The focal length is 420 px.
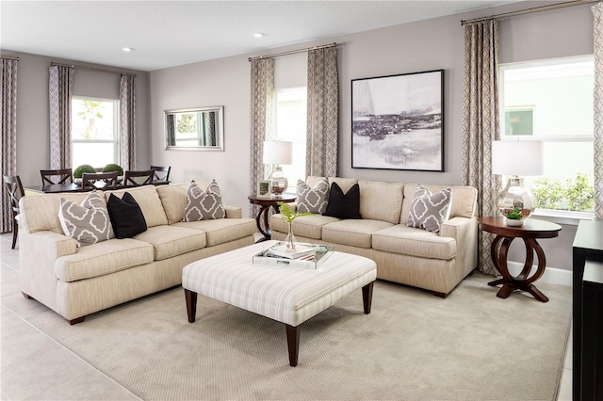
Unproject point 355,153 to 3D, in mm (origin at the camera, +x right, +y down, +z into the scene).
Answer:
(673, -579, 5242)

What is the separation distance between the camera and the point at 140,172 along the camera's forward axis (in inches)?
225

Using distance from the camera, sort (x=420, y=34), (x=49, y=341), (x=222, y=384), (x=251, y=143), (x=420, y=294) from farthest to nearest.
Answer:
(x=251, y=143), (x=420, y=34), (x=420, y=294), (x=49, y=341), (x=222, y=384)

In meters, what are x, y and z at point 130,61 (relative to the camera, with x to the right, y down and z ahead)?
(-2.82, -2.29, 6.96)

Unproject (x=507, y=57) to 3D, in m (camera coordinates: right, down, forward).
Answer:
(2.03, -1.41, 4.16)

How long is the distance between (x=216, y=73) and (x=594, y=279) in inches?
244

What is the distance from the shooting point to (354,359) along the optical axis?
2.55 meters

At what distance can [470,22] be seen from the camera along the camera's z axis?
429cm

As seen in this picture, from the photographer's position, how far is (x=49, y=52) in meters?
6.25

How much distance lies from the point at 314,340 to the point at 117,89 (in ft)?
21.0

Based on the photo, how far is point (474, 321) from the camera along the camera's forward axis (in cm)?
312

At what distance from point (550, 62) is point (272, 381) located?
3.79 metres

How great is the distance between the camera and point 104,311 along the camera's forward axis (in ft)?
10.9

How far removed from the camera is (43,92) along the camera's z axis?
6.53 m

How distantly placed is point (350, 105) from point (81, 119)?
15.5ft

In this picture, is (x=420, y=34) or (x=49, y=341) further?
(x=420, y=34)

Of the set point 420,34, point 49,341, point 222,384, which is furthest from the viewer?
point 420,34

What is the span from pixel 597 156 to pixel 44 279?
4665 millimetres

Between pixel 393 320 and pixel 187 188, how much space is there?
267 cm

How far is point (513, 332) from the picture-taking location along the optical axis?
9.60ft

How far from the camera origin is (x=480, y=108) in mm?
4277

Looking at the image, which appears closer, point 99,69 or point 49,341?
point 49,341

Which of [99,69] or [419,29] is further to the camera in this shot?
[99,69]
